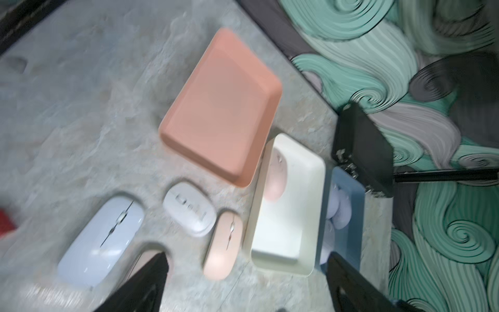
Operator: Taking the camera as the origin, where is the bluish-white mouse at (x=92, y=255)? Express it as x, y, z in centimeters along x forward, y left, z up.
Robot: (22.2, 19.6, -11.4)
